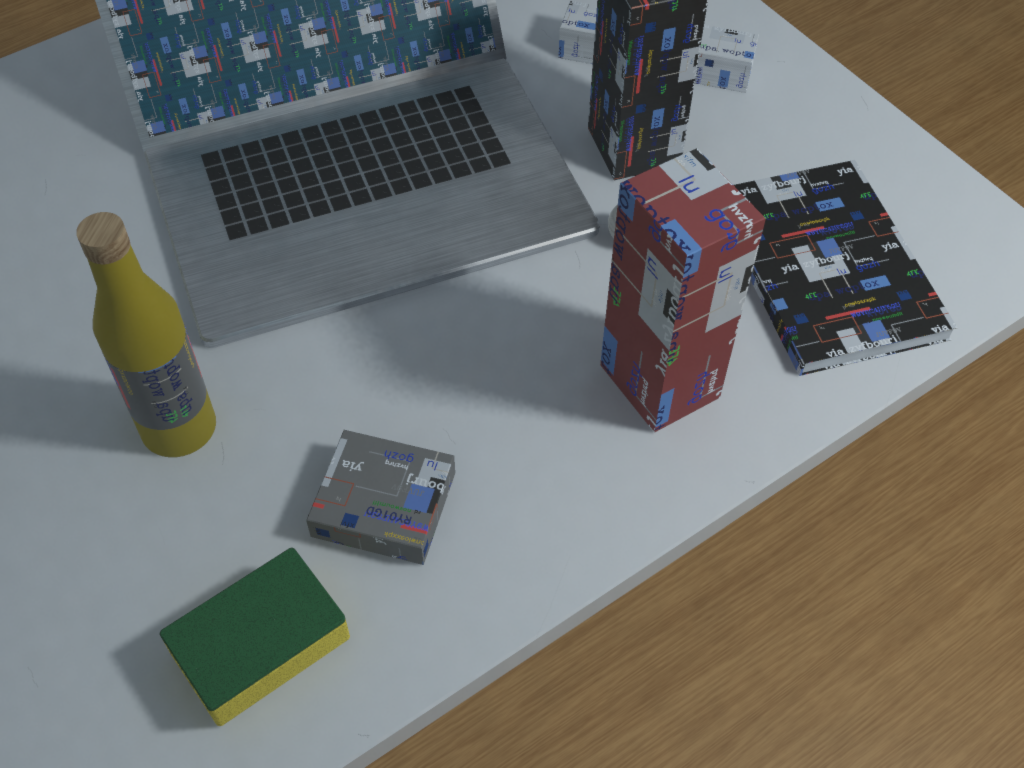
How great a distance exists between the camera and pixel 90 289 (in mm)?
1061

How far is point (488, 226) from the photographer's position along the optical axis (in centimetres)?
108.8

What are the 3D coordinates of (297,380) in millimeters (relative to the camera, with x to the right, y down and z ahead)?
(-175, -3, 1007)

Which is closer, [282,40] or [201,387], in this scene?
[201,387]

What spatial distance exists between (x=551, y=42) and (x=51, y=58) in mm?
499

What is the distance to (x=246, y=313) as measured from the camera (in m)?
1.03

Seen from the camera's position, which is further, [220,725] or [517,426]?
[517,426]

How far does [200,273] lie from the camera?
1.06 m

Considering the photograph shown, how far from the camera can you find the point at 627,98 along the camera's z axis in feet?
3.47

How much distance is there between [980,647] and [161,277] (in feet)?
3.52

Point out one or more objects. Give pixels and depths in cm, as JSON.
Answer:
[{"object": "box", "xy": [382, 496], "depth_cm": 91.4}]

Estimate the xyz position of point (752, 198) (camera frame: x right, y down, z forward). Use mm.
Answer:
(214, -165, 1101)

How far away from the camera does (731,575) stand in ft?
5.17

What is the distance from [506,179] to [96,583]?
49.7 cm

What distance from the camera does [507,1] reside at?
1283mm

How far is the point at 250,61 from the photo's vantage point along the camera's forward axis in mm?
1142

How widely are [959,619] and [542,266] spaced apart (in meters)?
0.81

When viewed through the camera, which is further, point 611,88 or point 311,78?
point 311,78
